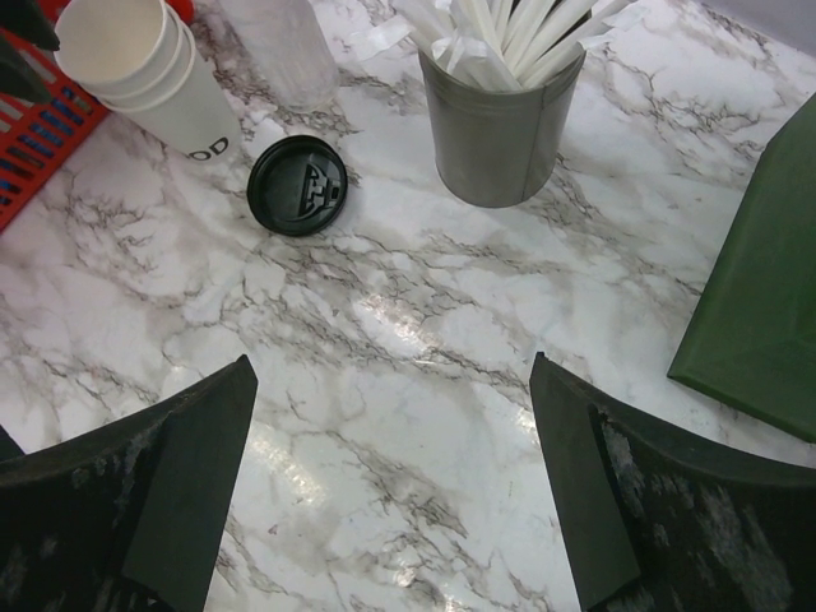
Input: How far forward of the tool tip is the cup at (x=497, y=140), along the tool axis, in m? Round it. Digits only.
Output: 0.22
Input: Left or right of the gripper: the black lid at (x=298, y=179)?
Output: left
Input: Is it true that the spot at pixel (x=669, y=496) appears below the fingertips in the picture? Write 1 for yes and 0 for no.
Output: 1
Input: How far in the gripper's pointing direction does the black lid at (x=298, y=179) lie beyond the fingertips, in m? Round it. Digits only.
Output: 0.30
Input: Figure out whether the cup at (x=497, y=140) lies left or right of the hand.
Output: right
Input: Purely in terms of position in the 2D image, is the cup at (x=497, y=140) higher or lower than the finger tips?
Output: higher
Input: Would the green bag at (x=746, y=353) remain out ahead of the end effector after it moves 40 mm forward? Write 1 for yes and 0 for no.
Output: 1
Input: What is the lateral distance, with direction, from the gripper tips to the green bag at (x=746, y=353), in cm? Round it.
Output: right 19
